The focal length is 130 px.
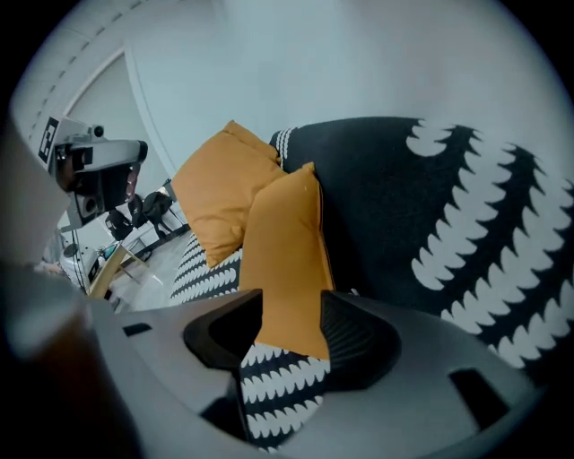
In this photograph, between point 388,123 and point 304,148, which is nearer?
point 388,123

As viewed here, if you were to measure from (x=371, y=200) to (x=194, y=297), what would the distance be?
48.4 centimetres

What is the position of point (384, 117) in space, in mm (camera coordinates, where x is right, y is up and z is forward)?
(141, 164, 149)

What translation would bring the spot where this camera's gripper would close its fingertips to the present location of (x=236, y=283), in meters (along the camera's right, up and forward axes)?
(-0.136, -0.098, 0.221)

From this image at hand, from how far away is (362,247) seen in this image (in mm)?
210

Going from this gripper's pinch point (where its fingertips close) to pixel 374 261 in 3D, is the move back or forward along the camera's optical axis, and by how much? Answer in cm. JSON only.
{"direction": "forward", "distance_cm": 8.3}

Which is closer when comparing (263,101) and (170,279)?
(263,101)

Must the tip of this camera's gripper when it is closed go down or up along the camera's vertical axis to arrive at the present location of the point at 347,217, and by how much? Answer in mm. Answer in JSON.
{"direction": "up", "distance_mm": 69}

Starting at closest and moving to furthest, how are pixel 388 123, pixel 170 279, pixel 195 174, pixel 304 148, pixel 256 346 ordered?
pixel 388 123
pixel 256 346
pixel 304 148
pixel 195 174
pixel 170 279

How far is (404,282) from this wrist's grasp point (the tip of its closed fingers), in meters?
0.16

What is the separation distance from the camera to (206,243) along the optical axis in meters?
0.39

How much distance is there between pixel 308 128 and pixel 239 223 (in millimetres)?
347

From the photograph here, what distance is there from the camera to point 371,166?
16.6 cm

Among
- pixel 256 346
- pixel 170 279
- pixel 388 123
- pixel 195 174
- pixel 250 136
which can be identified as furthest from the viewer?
pixel 170 279

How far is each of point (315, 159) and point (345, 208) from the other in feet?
0.50

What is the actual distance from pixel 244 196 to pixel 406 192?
389 mm

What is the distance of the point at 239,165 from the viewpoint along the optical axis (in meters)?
0.43

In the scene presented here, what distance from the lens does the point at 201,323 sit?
0.04 m

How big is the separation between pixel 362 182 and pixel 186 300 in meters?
0.52

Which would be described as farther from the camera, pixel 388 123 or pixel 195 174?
pixel 195 174

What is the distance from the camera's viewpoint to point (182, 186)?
0.45 meters

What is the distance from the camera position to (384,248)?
0.553ft

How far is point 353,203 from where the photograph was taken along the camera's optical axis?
0.21m

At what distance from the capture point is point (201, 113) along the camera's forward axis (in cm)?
90.7

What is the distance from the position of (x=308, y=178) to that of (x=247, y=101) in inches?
49.71

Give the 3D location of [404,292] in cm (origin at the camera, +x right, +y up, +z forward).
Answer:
(15.2, -8.9, 14.1)

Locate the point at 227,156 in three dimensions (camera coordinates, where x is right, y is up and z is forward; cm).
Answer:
(-23.3, 25.7, 44.4)
